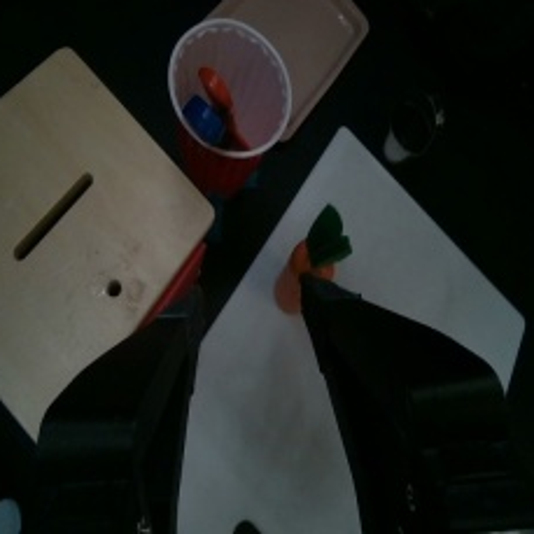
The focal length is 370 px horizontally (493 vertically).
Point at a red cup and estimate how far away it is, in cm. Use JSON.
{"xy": [255, 75], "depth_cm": 33.6}
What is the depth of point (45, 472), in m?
0.068
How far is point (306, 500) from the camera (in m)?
0.321
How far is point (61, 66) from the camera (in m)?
0.263
